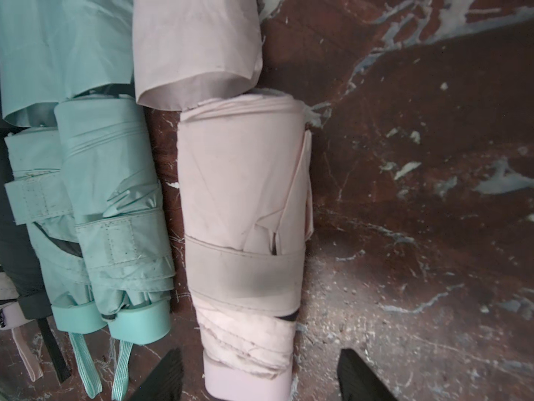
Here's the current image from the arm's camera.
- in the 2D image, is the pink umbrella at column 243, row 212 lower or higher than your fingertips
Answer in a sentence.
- In the 2D image, the pink umbrella at column 243, row 212 appears higher than the fingertips.
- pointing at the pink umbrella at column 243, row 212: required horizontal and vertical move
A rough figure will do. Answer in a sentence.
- In the plane perpendicular to the gripper's axis, the tool must move to align with the pink umbrella at column 243, row 212 by 1 cm left and 4 cm up.
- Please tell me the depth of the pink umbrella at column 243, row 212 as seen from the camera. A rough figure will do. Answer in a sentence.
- The pink umbrella at column 243, row 212 has a depth from the camera of 12 cm.
